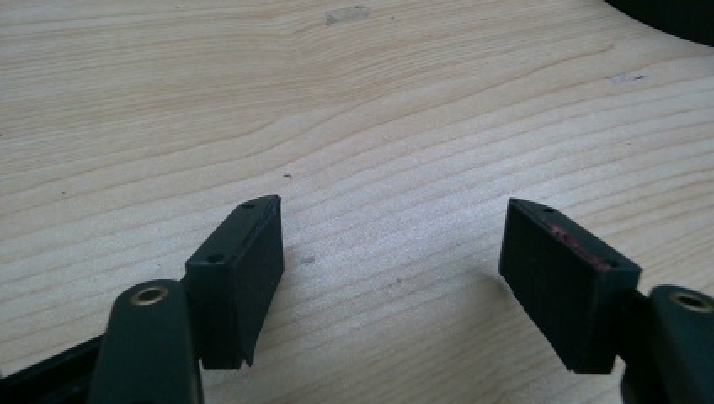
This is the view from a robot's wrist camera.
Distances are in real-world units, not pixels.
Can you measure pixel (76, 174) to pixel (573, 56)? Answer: 20.5 cm
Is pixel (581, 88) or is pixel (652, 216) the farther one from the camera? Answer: pixel (581, 88)
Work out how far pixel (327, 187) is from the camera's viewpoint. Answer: 12.6 cm
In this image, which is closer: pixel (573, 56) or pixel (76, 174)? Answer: pixel (76, 174)
